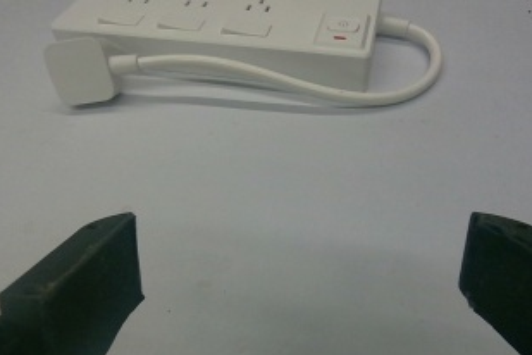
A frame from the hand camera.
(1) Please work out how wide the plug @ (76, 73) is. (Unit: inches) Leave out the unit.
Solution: 1.4
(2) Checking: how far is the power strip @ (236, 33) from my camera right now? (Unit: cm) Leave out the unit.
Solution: 22.8
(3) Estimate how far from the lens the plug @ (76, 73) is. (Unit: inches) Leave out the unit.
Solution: 8.6
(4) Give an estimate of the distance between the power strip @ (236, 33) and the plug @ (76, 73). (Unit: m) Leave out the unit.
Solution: 0.098
